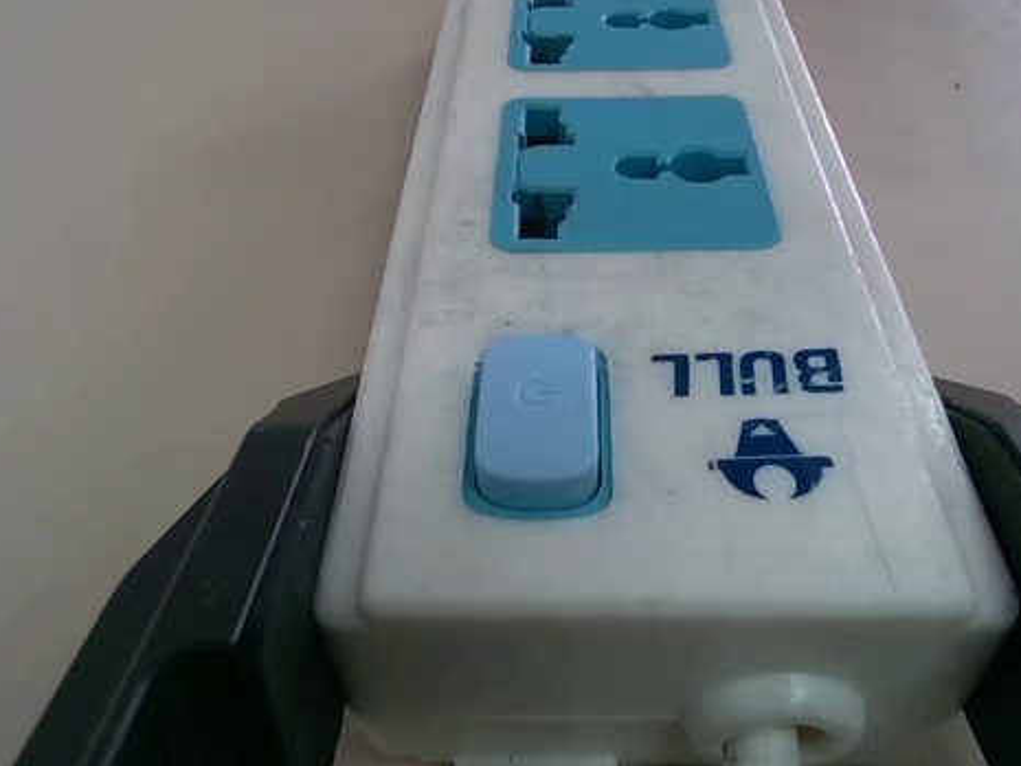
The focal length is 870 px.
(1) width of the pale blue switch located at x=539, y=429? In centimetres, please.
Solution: 1.1 cm
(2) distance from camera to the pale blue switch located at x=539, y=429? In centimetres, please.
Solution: 7.5 cm
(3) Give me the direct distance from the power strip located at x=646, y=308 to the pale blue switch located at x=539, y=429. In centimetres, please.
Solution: 2.1 cm
